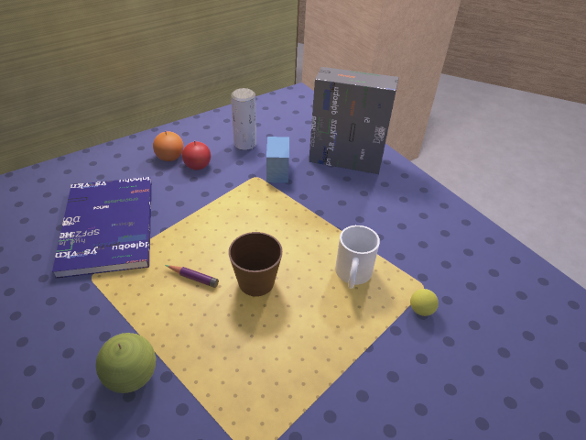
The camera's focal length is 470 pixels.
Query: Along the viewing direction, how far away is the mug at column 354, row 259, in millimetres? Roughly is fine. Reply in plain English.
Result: Around 767 mm.
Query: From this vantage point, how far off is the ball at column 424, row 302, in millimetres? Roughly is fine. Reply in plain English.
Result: The camera is 752 mm from the ball at column 424, row 302.
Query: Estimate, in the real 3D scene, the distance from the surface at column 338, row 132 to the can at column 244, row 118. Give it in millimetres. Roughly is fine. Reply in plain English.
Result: Roughly 208 mm.
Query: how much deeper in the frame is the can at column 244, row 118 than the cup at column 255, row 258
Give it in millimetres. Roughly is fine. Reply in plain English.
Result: About 211 mm.
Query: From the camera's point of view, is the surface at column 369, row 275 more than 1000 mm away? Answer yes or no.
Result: no
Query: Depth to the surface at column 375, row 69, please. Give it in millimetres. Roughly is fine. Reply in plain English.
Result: It's 1989 mm away.
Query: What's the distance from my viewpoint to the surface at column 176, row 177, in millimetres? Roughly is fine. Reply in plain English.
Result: Its depth is about 1013 mm.
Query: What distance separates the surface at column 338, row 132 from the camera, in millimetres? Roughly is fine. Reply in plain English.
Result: Looks like 997 mm.
